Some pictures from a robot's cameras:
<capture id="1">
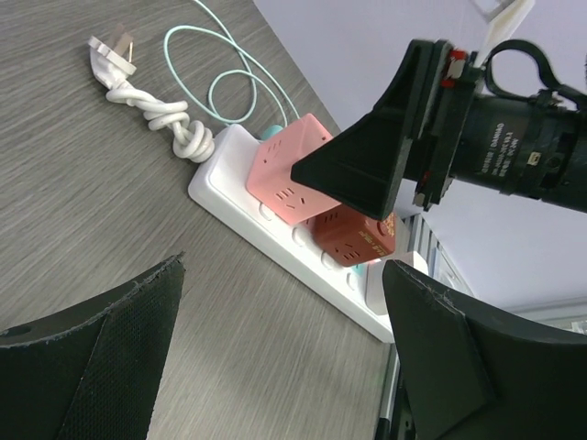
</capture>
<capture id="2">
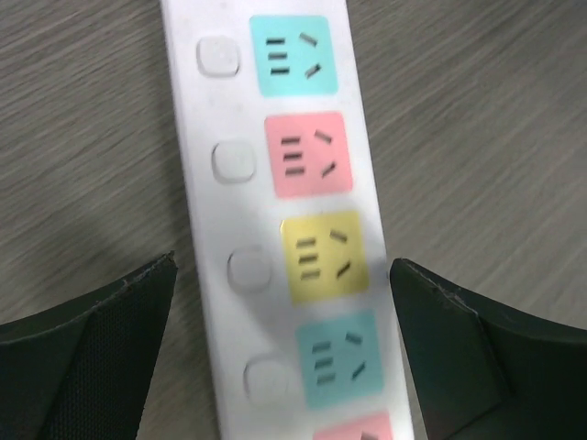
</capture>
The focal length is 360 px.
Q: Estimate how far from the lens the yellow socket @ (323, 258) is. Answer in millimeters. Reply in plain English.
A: Depth: 142 millimeters.
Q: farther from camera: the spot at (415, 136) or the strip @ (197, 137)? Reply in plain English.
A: The spot at (415, 136) is the more distant one.
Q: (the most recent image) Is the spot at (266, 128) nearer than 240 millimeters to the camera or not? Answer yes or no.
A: Yes.
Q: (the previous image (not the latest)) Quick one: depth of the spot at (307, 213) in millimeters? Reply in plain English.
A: Approximately 301 millimeters.
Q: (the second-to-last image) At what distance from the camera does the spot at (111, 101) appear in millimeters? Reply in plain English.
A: About 257 millimeters.
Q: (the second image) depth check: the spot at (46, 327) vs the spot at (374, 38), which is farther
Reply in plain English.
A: I'd go with the spot at (374, 38).
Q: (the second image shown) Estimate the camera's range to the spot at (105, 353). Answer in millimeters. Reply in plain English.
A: Its depth is about 90 millimeters.
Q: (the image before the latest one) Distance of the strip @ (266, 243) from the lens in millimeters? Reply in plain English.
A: Roughly 313 millimeters.
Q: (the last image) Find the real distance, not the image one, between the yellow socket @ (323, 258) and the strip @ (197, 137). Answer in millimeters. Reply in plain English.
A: About 66 millimeters apart.
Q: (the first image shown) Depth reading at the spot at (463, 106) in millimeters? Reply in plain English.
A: Roughly 199 millimeters.
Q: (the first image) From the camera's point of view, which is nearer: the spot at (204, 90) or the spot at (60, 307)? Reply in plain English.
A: The spot at (60, 307) is closest.
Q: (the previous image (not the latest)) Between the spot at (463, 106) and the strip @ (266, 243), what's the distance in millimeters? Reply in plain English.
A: I get 184 millimeters.
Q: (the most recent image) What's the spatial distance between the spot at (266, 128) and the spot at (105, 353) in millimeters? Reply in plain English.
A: It comes to 92 millimeters.
